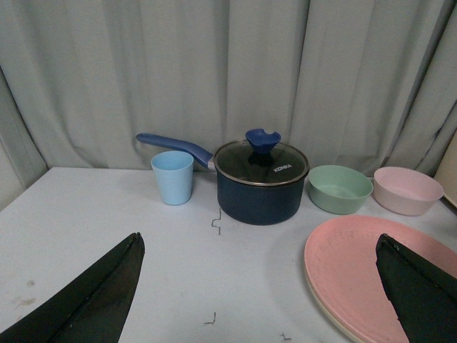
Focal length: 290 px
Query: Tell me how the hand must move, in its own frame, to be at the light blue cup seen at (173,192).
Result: left 108 millimeters, then down 219 millimeters, then forward 361 millimeters
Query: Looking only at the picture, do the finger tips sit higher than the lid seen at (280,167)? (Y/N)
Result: N
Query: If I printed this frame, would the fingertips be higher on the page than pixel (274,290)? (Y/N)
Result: Y
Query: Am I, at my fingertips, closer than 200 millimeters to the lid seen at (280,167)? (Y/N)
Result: N
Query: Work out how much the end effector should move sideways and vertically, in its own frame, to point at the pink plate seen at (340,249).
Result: right 164 millimeters, then down 248 millimeters
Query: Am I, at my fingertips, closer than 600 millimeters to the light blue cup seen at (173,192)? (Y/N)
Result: Y
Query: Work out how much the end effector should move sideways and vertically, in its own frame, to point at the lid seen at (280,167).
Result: right 79 millimeters, then down 159 millimeters
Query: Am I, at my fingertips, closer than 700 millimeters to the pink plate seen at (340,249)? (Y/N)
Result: Y
